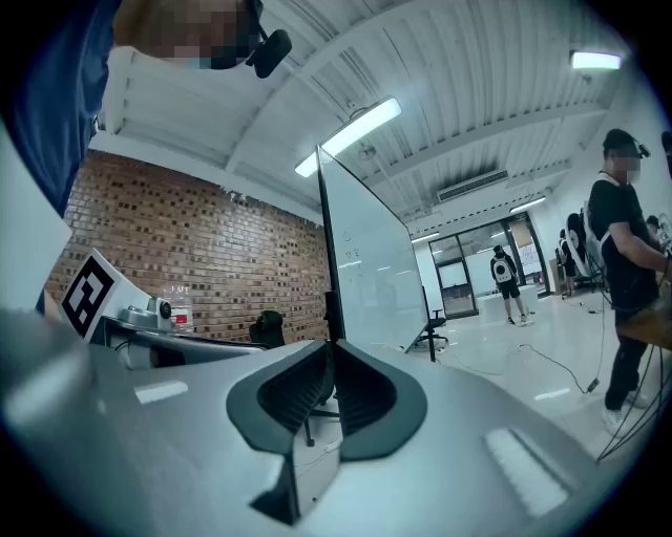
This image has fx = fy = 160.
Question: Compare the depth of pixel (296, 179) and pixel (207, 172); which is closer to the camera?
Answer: pixel (207, 172)

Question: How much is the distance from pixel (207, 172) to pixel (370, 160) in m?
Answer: 1.81 m

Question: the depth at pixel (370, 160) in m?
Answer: 1.74 m

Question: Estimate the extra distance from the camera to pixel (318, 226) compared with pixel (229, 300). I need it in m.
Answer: 1.19 m

